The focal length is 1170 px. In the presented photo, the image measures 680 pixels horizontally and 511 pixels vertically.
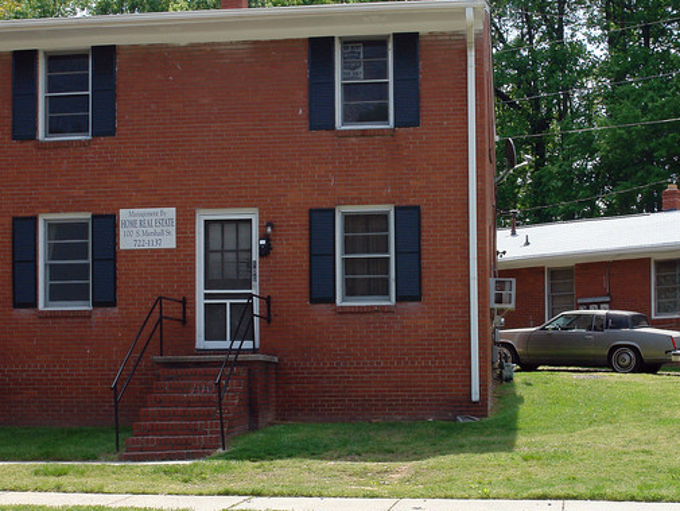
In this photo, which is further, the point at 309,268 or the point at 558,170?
the point at 558,170

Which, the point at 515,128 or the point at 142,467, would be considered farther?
the point at 515,128

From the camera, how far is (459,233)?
17.3 m

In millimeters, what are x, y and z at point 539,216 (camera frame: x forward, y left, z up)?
(46823, -8039, 1565)

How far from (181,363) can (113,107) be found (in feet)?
13.9

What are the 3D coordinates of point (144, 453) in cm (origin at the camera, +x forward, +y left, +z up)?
(1501, 241, -245)

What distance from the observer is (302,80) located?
58.3 ft

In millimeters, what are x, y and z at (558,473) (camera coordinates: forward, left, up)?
(12675, -2357, -2349)

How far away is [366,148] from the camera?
17.5 metres

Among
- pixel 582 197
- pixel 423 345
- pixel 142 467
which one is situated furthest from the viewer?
pixel 582 197

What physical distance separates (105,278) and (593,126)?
3086 cm

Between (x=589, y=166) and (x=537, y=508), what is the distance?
3617 centimetres

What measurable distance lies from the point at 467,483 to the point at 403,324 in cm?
529

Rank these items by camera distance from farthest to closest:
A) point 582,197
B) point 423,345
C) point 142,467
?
point 582,197
point 423,345
point 142,467

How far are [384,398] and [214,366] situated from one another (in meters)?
2.54

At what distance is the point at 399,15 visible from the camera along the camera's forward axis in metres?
17.1

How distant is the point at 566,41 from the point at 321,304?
109ft

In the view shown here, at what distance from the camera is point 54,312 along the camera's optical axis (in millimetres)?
18348

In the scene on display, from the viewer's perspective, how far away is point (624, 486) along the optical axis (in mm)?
11761

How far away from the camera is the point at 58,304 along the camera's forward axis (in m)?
18.6

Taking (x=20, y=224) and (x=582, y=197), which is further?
(x=582, y=197)

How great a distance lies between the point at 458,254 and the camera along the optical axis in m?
17.3

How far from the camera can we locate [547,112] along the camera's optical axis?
48016mm
